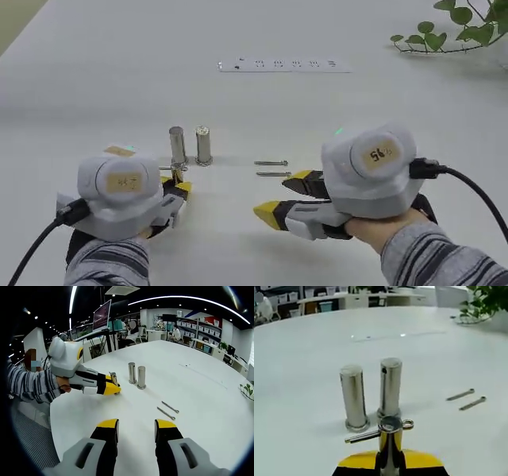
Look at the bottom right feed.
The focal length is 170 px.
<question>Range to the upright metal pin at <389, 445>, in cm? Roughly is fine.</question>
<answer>9 centimetres.</answer>
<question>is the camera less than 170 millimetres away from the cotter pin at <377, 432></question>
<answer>Yes.</answer>
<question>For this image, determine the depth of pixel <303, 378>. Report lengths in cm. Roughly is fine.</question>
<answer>25 centimetres.</answer>
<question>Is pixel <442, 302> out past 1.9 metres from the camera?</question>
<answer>No.</answer>
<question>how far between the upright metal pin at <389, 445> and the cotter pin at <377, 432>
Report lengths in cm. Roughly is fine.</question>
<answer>1 centimetre.</answer>
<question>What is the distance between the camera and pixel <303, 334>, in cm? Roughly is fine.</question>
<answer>48 centimetres.</answer>
